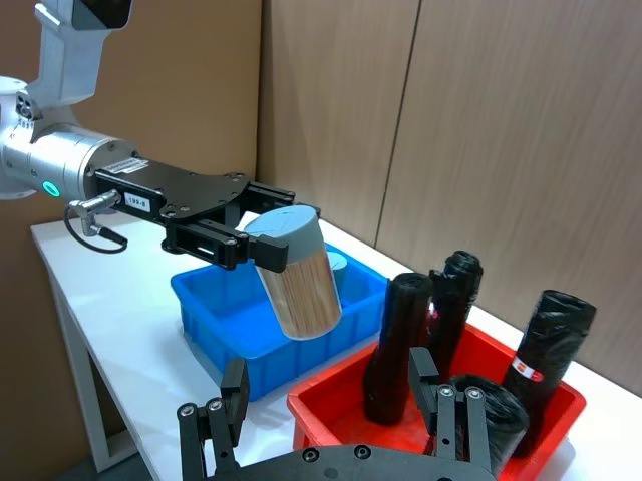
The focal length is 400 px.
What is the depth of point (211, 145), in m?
0.889
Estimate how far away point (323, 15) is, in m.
0.730
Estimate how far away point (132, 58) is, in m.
0.712
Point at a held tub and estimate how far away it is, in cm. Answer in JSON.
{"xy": [299, 270], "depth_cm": 24.8}
